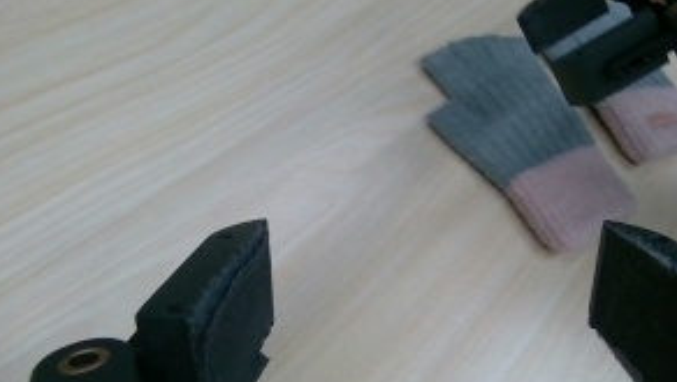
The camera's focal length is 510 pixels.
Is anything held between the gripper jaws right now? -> No, the jaws are open with nothing between them.
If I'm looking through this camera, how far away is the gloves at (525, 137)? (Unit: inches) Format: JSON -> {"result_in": 12.0}
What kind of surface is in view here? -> It's a pale surface with a wood-grain pattern.
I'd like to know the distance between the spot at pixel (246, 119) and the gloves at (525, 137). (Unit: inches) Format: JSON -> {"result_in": 6.6}
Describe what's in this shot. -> A pair of grey and pink knit gloves lies on a light wood-grain surface, with black gripper jaws at the lower corners and another black mechanical part at the upper right partly covering one glove.
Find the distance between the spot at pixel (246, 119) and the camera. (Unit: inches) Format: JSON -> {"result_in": 11.2}
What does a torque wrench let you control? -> It lets you control how tightly a bolt or nut is fastened.
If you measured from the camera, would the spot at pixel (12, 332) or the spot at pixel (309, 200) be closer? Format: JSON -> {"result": "spot at pixel (12, 332)"}
